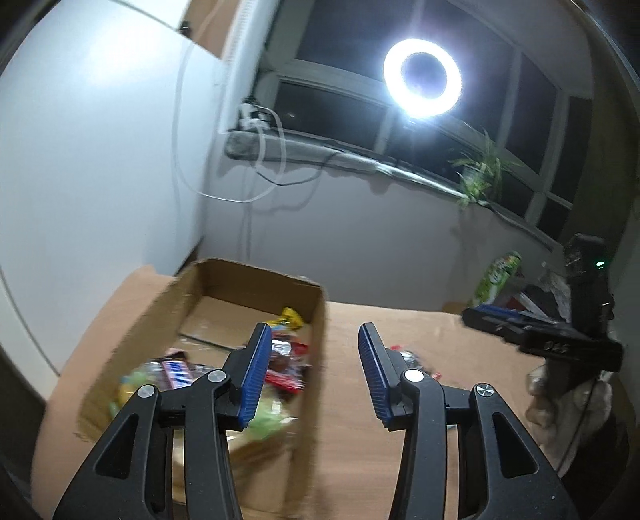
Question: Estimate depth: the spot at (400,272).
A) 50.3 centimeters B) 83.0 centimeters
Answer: B

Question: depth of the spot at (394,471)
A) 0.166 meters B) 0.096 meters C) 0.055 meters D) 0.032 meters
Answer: A

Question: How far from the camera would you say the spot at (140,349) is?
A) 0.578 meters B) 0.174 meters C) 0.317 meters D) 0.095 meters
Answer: B

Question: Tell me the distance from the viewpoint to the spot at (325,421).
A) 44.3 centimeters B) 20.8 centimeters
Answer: B

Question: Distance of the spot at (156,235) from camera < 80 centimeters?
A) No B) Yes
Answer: B

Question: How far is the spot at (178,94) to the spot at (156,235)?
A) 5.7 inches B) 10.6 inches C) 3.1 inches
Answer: B

